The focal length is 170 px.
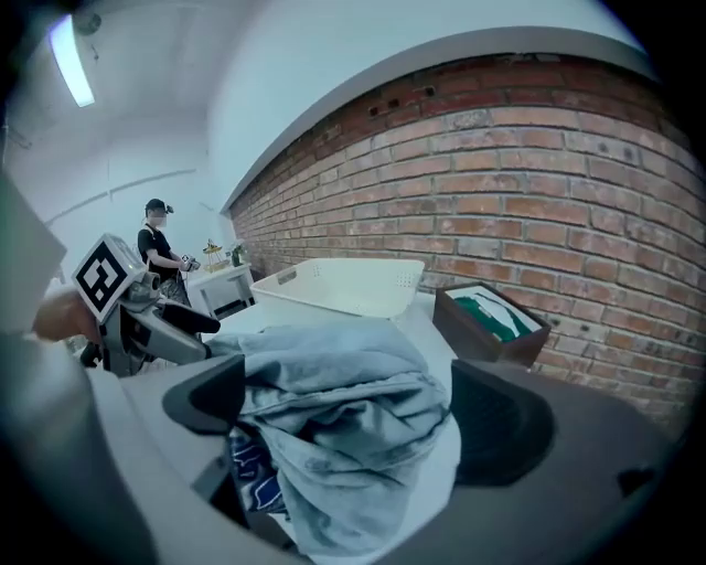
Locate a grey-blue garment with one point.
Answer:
(330, 374)

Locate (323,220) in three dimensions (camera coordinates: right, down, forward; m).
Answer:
(-0.111, -0.291, 0.742)

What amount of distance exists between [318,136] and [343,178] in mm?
250

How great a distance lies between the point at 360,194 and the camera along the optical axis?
1.854 feet

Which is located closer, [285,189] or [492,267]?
[492,267]

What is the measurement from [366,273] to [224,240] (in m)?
2.35

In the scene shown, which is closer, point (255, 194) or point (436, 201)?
point (436, 201)

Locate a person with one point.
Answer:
(161,247)

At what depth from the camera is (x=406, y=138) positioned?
1.259 feet

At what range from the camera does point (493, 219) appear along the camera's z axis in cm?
32.4

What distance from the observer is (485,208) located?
32.8cm

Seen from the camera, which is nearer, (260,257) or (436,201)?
(436,201)

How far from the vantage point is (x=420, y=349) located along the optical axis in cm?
30.2

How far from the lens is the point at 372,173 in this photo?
1.647ft

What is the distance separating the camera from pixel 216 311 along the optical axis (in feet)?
6.68

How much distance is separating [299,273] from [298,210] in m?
0.52

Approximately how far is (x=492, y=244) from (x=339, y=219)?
0.55 metres

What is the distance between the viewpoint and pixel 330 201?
2.204ft

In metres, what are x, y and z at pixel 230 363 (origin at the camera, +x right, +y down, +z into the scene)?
(-0.064, 0.044, 0.074)
